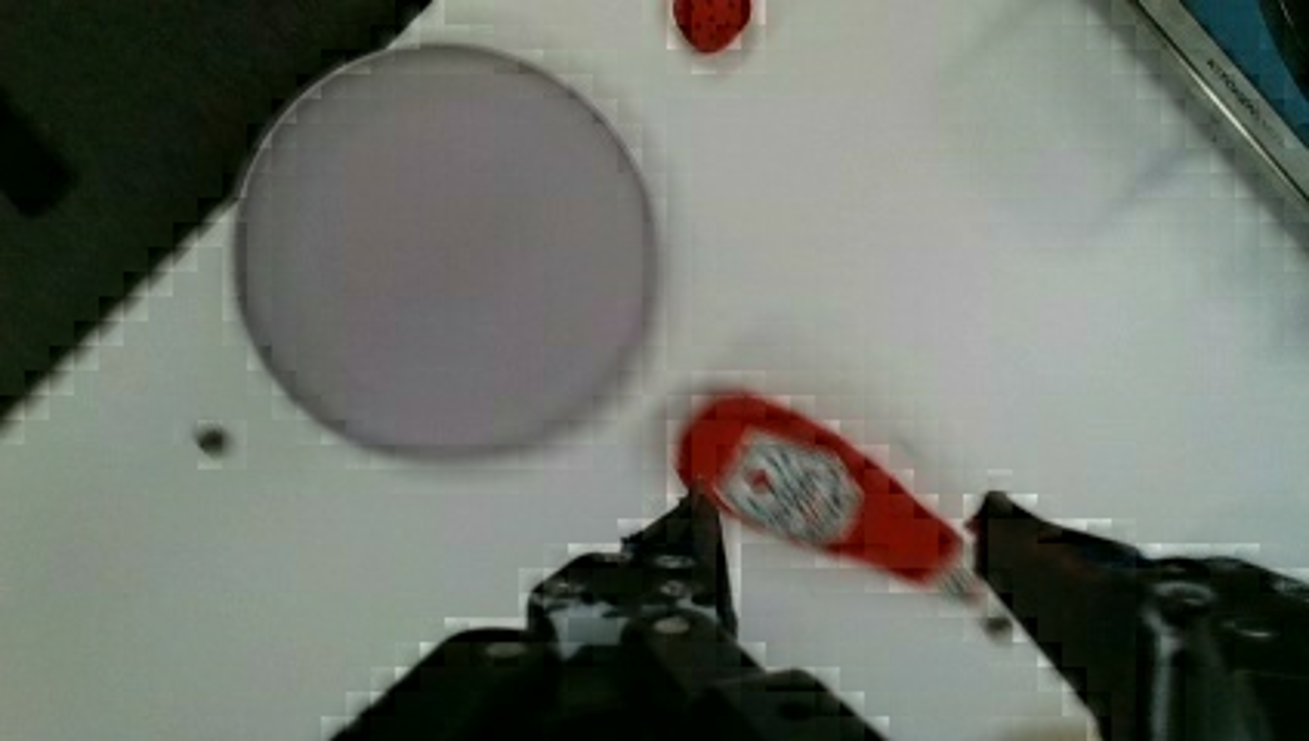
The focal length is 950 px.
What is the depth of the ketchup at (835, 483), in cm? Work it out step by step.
Real span ≈ 6.3 cm
Opposite edges: (808, 547), (853, 445)
Span in pixels = √((853 − 808)² + (547 − 445)²) = 111 px
Depth = focal length × real span / span in pixels = 950 × 6.3 / 111 = 53.9 cm
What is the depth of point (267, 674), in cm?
54.4
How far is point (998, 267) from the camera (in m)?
0.56
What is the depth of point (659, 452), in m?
0.56
